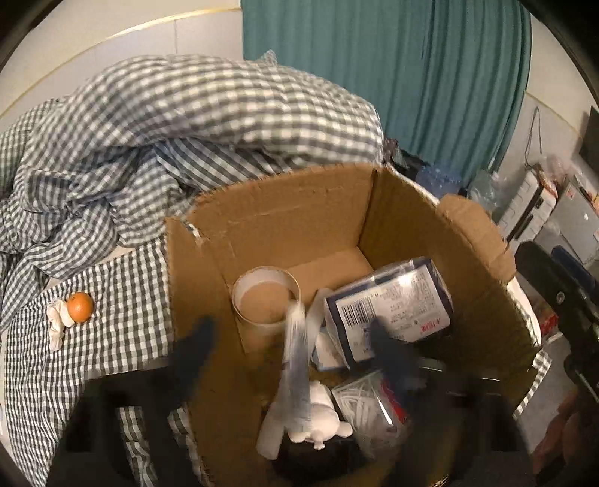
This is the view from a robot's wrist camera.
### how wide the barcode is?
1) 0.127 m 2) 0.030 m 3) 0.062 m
2

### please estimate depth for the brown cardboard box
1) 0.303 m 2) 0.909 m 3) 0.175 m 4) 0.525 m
1

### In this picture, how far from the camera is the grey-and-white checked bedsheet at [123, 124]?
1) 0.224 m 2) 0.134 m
1

